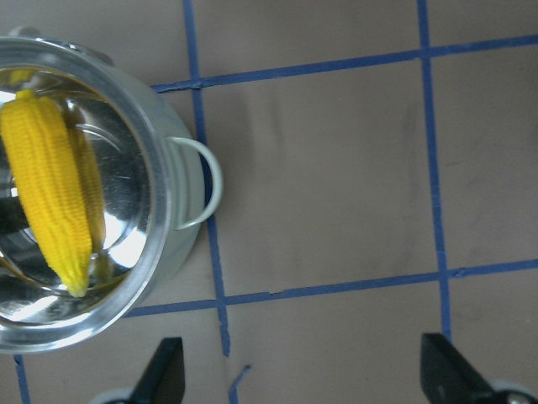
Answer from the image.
| fingertip offset to the corn @ (53, 164) | 0.200 meters left / 0.073 meters up / 0.180 meters forward. |
